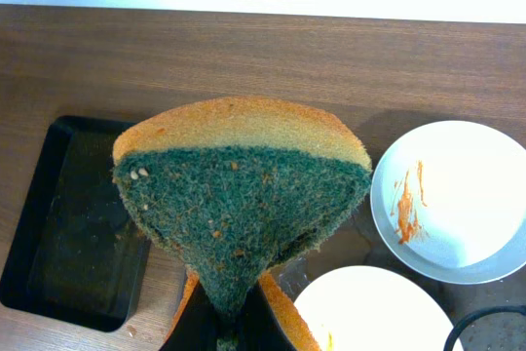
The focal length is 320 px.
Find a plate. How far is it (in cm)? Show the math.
Location: (457, 185)
Edges: (456, 121), (456, 283)
Apparent size = 283 - 121 = 162 px
Physical size ~ 18.8 cm
Distance from the camera = focal length * physical size / apparent size = 320 * 18.8 / 162 = 37.1 cm
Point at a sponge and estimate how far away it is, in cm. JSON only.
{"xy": [243, 170], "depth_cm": 6.4}
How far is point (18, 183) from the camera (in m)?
0.494
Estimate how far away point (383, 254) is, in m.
0.388
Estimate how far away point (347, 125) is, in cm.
43.8
